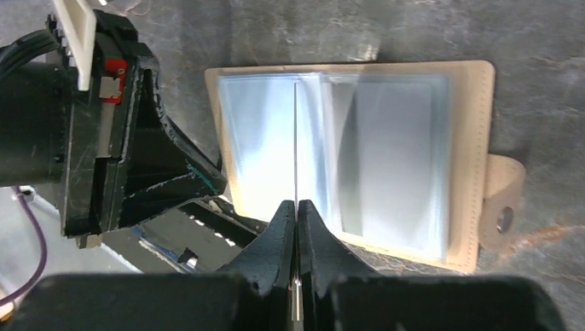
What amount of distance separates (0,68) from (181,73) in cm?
11.1

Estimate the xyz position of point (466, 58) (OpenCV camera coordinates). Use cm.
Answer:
(7.3, -4.5, 15.1)

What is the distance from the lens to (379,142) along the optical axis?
0.186 metres

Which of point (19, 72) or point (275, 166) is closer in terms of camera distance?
point (19, 72)

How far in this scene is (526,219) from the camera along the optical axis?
16.2 centimetres

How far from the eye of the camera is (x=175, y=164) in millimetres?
215

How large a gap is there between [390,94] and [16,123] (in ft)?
0.526

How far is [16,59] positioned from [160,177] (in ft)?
0.288

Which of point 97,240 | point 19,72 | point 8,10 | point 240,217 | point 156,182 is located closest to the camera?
point 19,72

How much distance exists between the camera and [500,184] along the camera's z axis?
0.163 metres

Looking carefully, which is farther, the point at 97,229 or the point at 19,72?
the point at 97,229

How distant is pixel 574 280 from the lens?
161mm

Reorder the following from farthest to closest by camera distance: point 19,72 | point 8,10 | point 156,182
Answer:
point 8,10, point 156,182, point 19,72

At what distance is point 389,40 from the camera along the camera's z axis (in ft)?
0.542

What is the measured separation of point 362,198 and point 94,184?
13.8 cm

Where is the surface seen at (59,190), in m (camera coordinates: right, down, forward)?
(-0.110, 0.012, 0.175)

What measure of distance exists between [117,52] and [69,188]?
63 millimetres

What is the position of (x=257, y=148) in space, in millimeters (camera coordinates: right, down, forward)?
(-22, -11, 233)

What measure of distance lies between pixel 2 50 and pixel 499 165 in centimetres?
22.0

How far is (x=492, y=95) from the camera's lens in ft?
0.495

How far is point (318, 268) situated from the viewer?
3.13 inches

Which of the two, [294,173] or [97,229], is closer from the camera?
[97,229]

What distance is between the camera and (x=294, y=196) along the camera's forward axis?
9.04 inches
